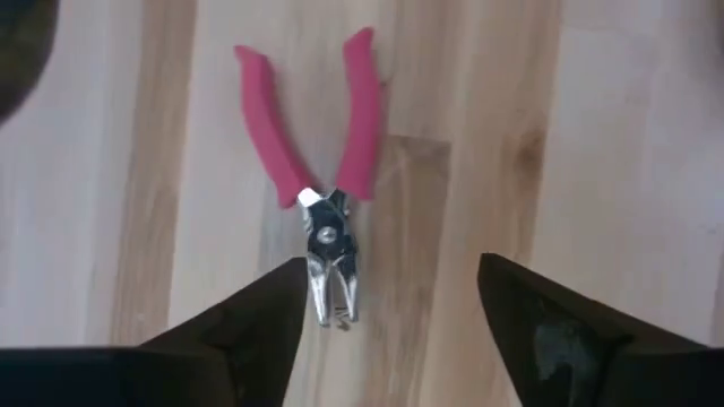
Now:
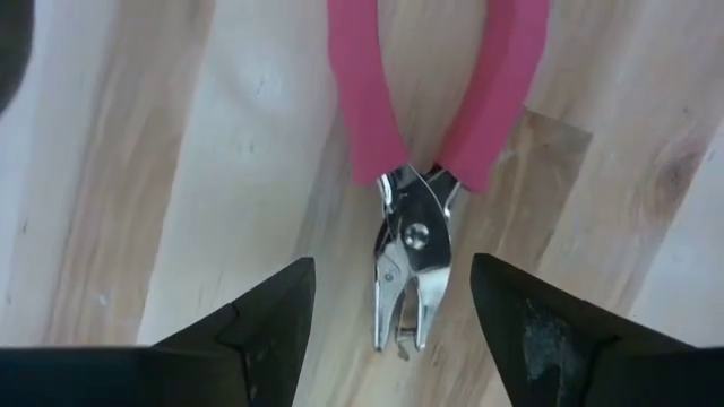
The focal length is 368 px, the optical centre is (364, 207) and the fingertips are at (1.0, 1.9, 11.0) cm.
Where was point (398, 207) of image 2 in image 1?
[309, 216]
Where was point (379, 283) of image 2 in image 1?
[312, 275]
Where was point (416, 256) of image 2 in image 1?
[329, 246]
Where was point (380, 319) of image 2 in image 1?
[319, 302]
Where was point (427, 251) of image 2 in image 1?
[337, 245]
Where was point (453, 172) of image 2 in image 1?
[342, 189]
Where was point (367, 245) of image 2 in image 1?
[305, 250]
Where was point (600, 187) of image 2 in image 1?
[469, 178]
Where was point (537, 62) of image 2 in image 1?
[390, 104]
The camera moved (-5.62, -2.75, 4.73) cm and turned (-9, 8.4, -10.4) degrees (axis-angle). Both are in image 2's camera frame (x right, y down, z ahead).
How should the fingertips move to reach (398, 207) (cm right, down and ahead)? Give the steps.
Match in image 1: (309, 216)
Lens distortion: small
With the camera's turn undone = (309, 216) rotated by (9, -8.4, 10.4) degrees = (256, 142)
Shift in x = 256 - 398 = -142 px
Pixels from centre = 256 - 364 = -108 px
Depth = (focal length × move right - pixels from centre × move ahead) / shift = (368 × (-5.62) - (-108) × 4.73) / (-142) = (-2068.16 - (-510.84)) / (-142) = -1557.32 / (-142) = 11.0 cm
Right of the camera = (x - centre x) × depth / focal length = (398 - 364) × 11.0 / 368 = 1.0 cm
Down from the camera = (y - centre y) × depth / focal length = (207 - 207) × 11.0 / 368 = 0.0 cm
Offset = (right, down, depth) - fingertips = (1.0, 0.0, 11.0) - (1.0, 1.9, 11.0) = (0.0, -1.9, 0.0) cm
Between the fingers? maybe
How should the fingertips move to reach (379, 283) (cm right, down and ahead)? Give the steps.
Match in image 1: (312, 275)
Lens distortion: small
With the camera's turn undone = (312, 275) rotated by (9, -8.4, 10.4) degrees = (250, 202)
Shift in x = 250 - 379 = -129 px
Pixels from centre = 250 - 364 = -114 px
Depth = (focal length × move right - pixels from centre × move ahead) / shift = (368 × (-5.62) - (-114) × 4.73) / (-129) = (-2068.16 - (-539.22)) / (-129) = -1528.94 / (-129) = 11.9 cm
Right of the camera = (x - centre x) × depth / focal length = (379 - 364) × 11.9 / 368 = 0.5 cm
Down from the camera = (y - centre y) × depth / focal length = (283 - 207) × 11.9 / 368 = 2.5 cm
Offset = (right, down, depth) - fingertips = (0.5, 2.5, 11.9) - (1.0, 1.9, 11.0) = (-0.5, 0.6, 0.9) cm
Between the fingers? maybe
